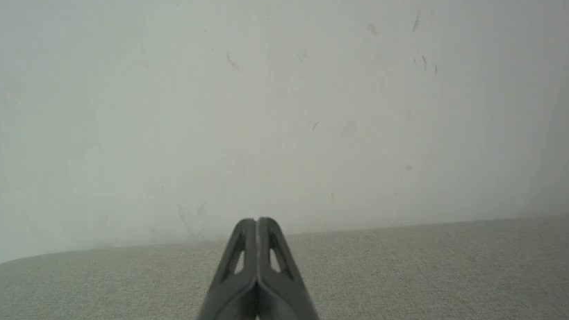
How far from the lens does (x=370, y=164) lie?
562mm

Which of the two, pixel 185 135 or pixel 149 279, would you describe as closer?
pixel 149 279

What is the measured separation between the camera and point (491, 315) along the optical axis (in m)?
0.285

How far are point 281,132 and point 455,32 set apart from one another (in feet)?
0.930

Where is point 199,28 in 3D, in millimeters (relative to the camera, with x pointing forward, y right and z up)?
(466, -115, 179)

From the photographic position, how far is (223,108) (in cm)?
51.1

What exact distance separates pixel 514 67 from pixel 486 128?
9.5 centimetres

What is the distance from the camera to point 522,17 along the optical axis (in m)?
0.492

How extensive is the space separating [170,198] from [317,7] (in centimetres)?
36.8

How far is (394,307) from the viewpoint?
1.004 feet

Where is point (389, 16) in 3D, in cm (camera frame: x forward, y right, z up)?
(47.9, 14.3, 19.6)

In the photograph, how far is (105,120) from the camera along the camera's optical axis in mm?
504

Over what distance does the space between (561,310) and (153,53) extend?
53.5 centimetres

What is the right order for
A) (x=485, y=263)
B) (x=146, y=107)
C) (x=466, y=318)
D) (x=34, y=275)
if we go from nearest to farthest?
(x=466, y=318)
(x=485, y=263)
(x=34, y=275)
(x=146, y=107)

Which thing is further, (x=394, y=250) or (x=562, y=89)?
(x=562, y=89)

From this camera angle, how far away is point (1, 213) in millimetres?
548

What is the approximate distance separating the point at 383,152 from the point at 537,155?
0.861 ft

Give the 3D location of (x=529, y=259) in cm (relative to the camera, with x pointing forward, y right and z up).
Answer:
(35.1, 25.3, -10.3)

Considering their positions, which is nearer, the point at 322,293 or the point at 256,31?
the point at 322,293

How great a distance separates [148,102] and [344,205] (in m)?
0.357

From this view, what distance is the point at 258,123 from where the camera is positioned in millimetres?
523

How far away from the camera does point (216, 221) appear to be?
23.14 inches

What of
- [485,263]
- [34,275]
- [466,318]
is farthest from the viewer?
[34,275]
